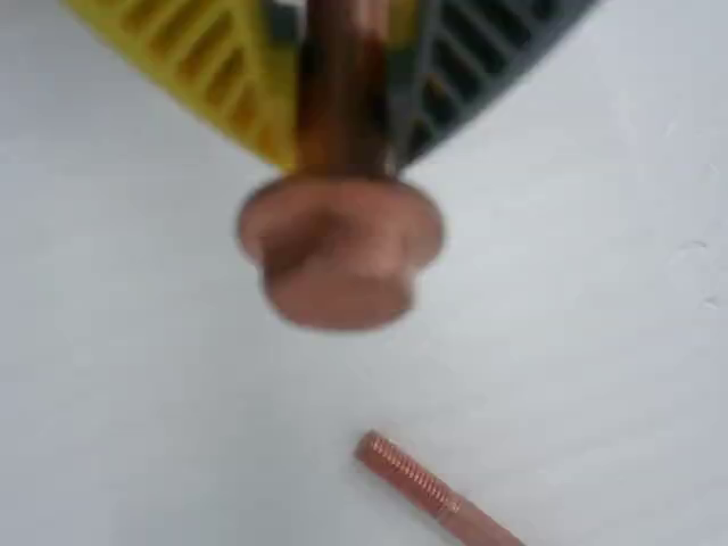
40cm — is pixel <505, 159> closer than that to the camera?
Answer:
Yes
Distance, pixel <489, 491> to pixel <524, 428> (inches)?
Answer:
1.4in
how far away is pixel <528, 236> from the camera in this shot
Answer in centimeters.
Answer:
26.9cm
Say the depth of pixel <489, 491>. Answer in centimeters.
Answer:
25.5cm
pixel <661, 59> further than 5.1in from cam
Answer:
Yes
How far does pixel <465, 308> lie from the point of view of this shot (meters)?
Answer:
0.271m
